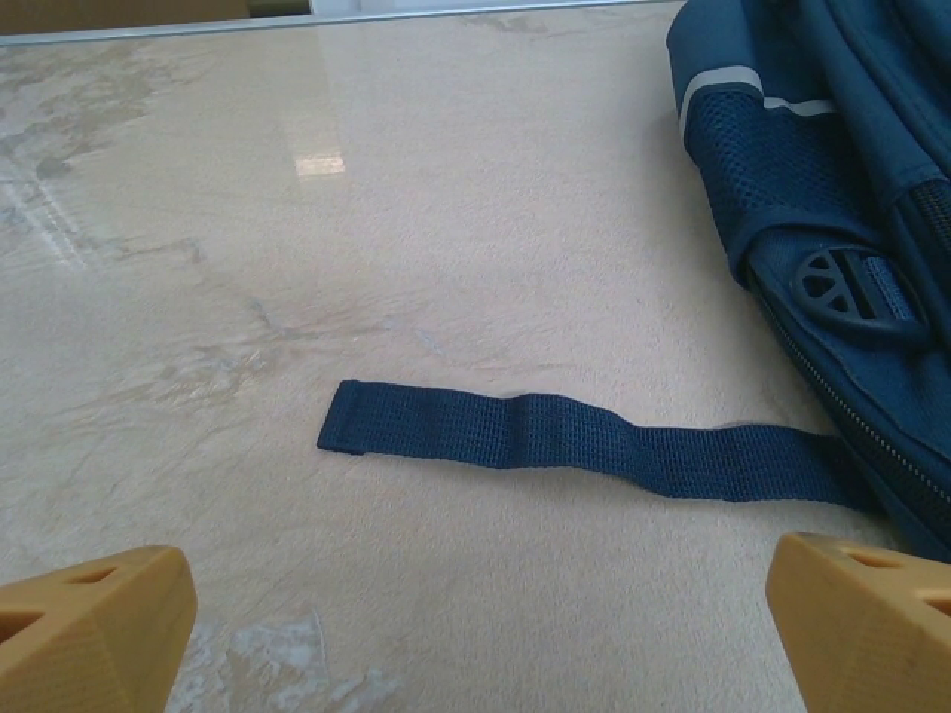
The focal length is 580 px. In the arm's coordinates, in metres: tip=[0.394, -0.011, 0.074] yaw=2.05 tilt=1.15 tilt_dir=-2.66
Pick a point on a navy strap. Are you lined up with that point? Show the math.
Navy strap: at (740, 464)
Going straight down, the gripper lands at: (486, 660)
Error right in the image ≈ 0.075 m
Error up in the image ≈ 0.051 m
Image right, in the arm's axes = (cos(yaw), sin(yaw)) = (cos(2.05), sin(2.05)) = (-0.461, 0.887)
Image up, in the arm's axes = (-sin(yaw), cos(yaw)) = (-0.887, -0.461)
Move = error right × image right + error up × image up = 0.075 × (-0.461, 0.887) + 0.051 × (-0.887, -0.461) = (-0.080, 0.043) m
Target = tip + move = (0.394, -0.011) + (-0.080, 0.043) = (0.314, 0.032) m
Distance to move = √((-0.080)² + 0.043²) = 0.091 m
Lined up (within 0.02 m)? 0.091 ≥ 0.02, so no
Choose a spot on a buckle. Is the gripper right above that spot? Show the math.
Buckle: at (850, 288)
Going straight down, the gripper lands at: (486, 660)
Error right in the image ≈ 0.109 m
Error up in the image ≈ 0.093 m
Image right, in the arm's axes = (cos(yaw), sin(yaw)) = (cos(2.05), sin(2.05)) = (-0.461, 0.887)
Image up, in the arm's axes = (-sin(yaw), cos(yaw)) = (-0.887, -0.461)
Move = error right × image right + error up × image up = 0.109 × (-0.461, 0.887) + 0.093 × (-0.887, -0.461) = (-0.133, 0.054) m
Target = tip + move = (0.394, -0.011) + (-0.133, 0.054) = (0.261, 0.043) m
Distance to move = √((-0.133)² + 0.054²) = 0.144 m
Lined up (within 0.02 m)? 0.144 ≥ 0.02, so no
